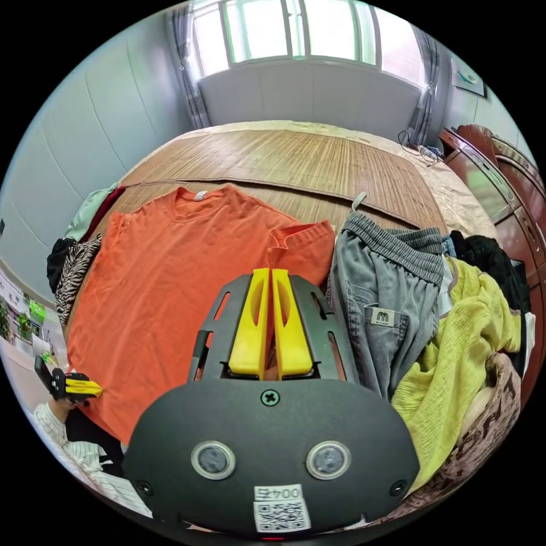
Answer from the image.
Taking depth into account, the spot at pixel <289, 196> and the spot at pixel <188, 349> are 39.4 cm apart.
The spot at pixel <141, 273> is farther from the camera than the spot at pixel <188, 349> by 7.2 cm.
Between the spot at pixel <141, 323> and the spot at pixel <289, 196>, the one that comes first in depth is the spot at pixel <141, 323>.
By my estimate, the spot at pixel <222, 225> is 34.1 cm from the camera.
Out of the spot at pixel <204, 263> and the spot at pixel <389, 155>, the one further from the camera is the spot at pixel <389, 155>.
The straight-line distance between the spot at pixel <141, 323> and the spot at pixel <389, 155> is 111.1 cm.
